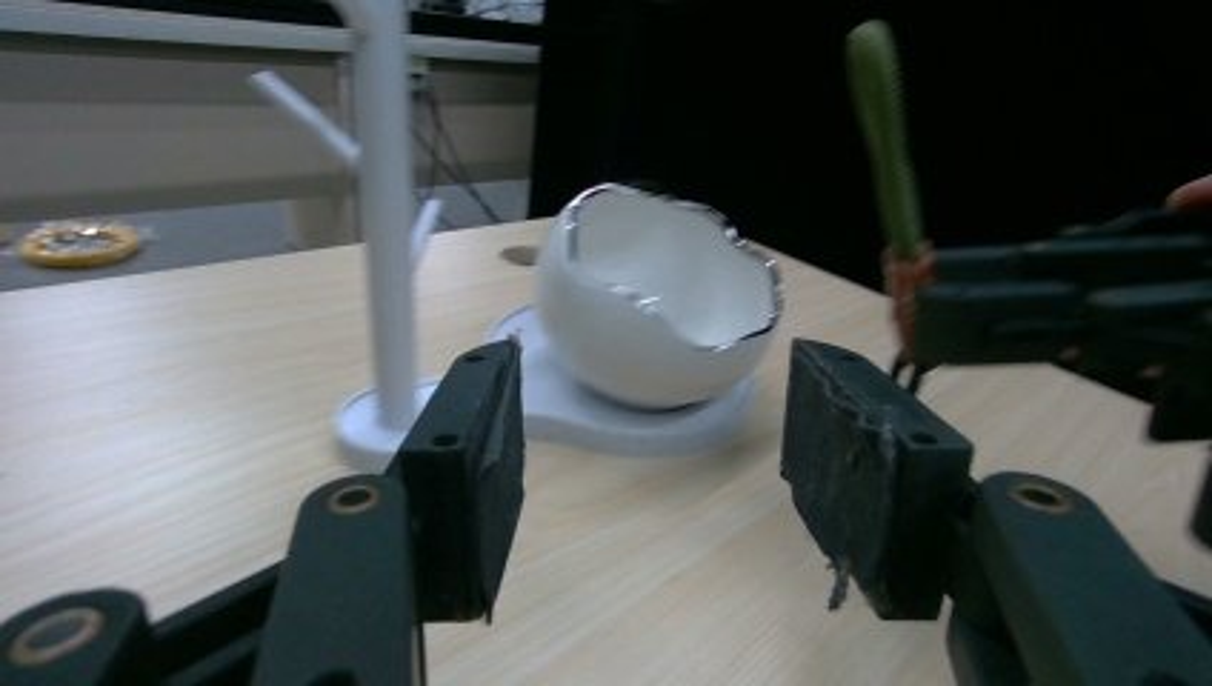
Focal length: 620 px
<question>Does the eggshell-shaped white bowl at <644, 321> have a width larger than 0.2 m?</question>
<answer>no</answer>
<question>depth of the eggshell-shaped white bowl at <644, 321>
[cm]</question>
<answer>28.4</answer>
